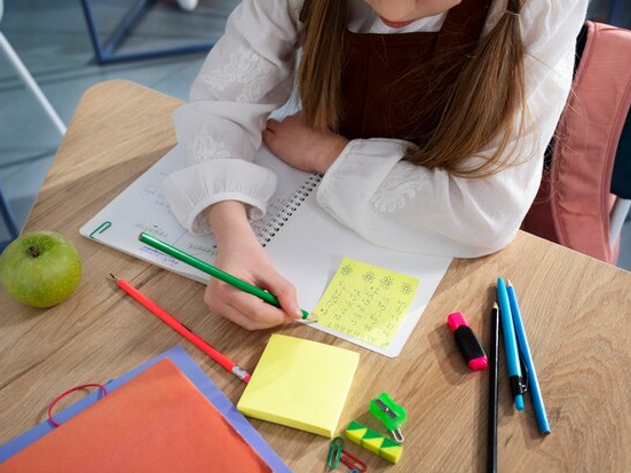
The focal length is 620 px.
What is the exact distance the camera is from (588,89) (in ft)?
3.09

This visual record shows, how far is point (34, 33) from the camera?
2665 mm

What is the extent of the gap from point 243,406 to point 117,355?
17 cm

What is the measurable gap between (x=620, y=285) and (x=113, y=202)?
683 mm

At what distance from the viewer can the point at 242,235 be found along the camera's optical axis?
80 cm

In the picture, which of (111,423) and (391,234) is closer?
(111,423)

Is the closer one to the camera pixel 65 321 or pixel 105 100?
pixel 65 321

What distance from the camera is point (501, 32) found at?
2.51ft

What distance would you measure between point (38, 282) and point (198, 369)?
0.70 feet

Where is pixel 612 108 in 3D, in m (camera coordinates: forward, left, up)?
(0.94, -0.45, 0.19)

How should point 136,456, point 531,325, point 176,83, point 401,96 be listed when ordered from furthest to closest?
point 176,83 > point 401,96 > point 531,325 > point 136,456

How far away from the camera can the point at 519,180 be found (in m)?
0.82

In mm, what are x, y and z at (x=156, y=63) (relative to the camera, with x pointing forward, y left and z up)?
(2507, 637, 692)

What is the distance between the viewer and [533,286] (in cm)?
77

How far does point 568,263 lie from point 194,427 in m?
0.50

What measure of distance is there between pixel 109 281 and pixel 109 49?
2.01 metres

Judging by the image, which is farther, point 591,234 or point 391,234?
point 591,234

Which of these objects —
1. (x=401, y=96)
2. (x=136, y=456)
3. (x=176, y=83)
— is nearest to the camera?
(x=136, y=456)

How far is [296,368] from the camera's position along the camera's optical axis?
681 millimetres

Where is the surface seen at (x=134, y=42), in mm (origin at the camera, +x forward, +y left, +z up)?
(2608, 753, 805)

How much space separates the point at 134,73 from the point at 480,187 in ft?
6.46

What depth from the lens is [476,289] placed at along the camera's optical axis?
2.51ft

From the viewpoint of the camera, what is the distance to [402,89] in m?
0.91
